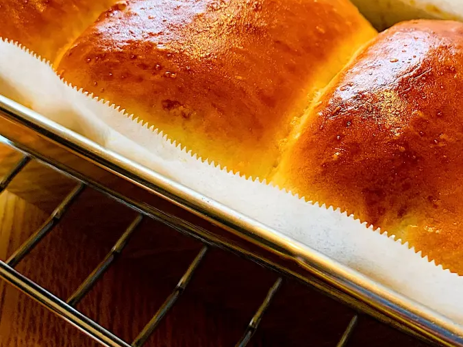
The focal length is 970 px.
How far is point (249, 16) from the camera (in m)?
0.268
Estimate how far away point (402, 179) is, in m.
0.235
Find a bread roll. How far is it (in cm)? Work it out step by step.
Location: (220, 50)
Opposite edges: (61, 75), (371, 29)
Span in pixels = sqrt((371 - 61)^2 + (75 - 29)^2) = 313 px
True span: about 8.5 cm
Distance from the camera = focal length * true span / span in pixels = 970 * 8.5 / 313 = 26.3 cm
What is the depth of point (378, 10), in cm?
30.5
